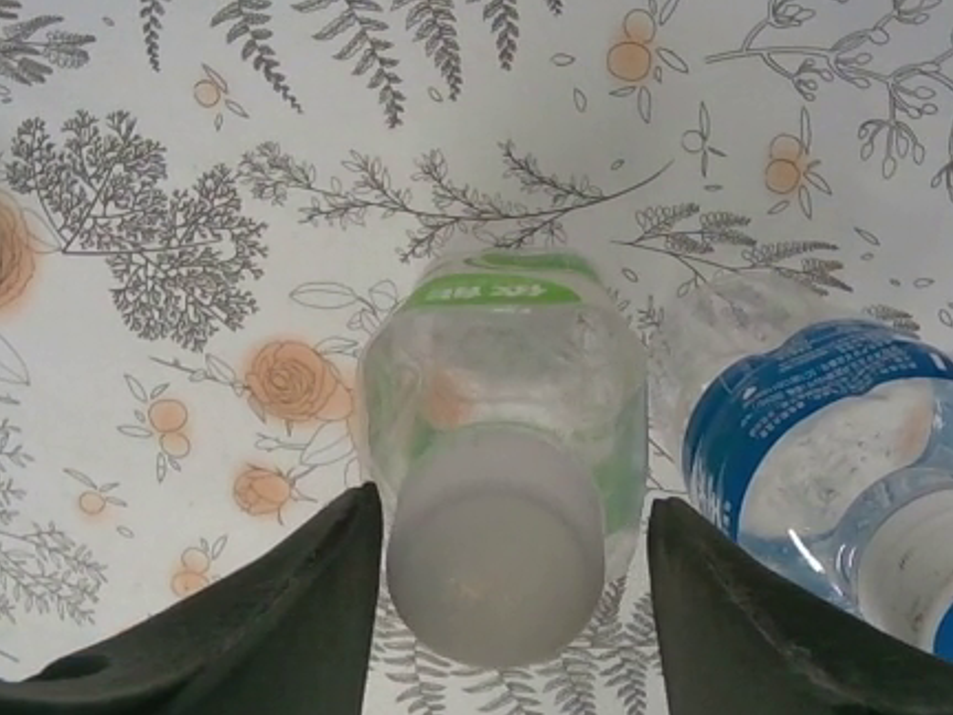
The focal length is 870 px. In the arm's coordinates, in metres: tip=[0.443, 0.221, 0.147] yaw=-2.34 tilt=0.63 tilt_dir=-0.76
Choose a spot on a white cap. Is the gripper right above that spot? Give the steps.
White cap: at (495, 574)
Spot straight below the gripper: (514, 509)
Offset right in the picture ≈ -0.003 m
Offset up in the picture ≈ 0.000 m
Picture right, in the arm's axes = (cos(yaw), sin(yaw)) = (cos(-2.34), sin(-2.34)) = (-0.696, -0.718)
Picture up, in the arm's axes = (-sin(yaw), cos(yaw)) = (0.718, -0.696)
Move = offset right × picture right + offset up × picture up = -0.003 × (-0.696, -0.718) + 0.000 × (0.718, -0.696) = (0.002, 0.002) m
New position = tip + move = (0.443, 0.221) + (0.002, 0.002) = (0.445, 0.223) m
Length of the move = √(0.002² + 0.002²) = 0.003 m
Lined up (within 0.02 m)? 0.003 < 0.02, so yes
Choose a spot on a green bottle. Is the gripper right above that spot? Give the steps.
Green bottle: at (504, 347)
Spot straight below the gripper: (514, 509)
Offset right in the picture ≈ -0.003 m
Offset up in the picture ≈ 0.025 m
Picture right, in the arm's axes = (cos(yaw), sin(yaw)) = (cos(-2.34), sin(-2.34)) = (-0.696, -0.718)
Picture up, in the arm's axes = (-sin(yaw), cos(yaw)) = (0.718, -0.696)
Move = offset right × picture right + offset up × picture up = -0.003 × (-0.696, -0.718) + 0.025 × (0.718, -0.696) = (0.020, -0.015) m
New position = tip + move = (0.443, 0.221) + (0.020, -0.015) = (0.463, 0.206) m
Length of the move = √(0.020² + (-0.015)²) = 0.025 m
Lined up (within 0.02 m)? 0.025 ≥ 0.02, so no
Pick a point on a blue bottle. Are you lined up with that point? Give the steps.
Blue bottle: at (832, 435)
Spot straight below the gripper: (514, 509)
Offset right in the picture ≈ 0.057 m
Offset up in the picture ≈ 0.010 m
Picture right, in the arm's axes = (cos(yaw), sin(yaw)) = (cos(-2.34), sin(-2.34)) = (-0.696, -0.718)
Picture up, in the arm's axes = (-sin(yaw), cos(yaw)) = (0.718, -0.696)
Move = offset right × picture right + offset up × picture up = 0.057 × (-0.696, -0.718) + 0.010 × (0.718, -0.696) = (-0.032, -0.048) m
New position = tip + move = (0.443, 0.221) + (-0.032, -0.048) = (0.411, 0.173) m
Length of the move = √((-0.032)² + (-0.048)²) = 0.058 m
Lined up (within 0.02 m)? 0.058 ≥ 0.02, so no
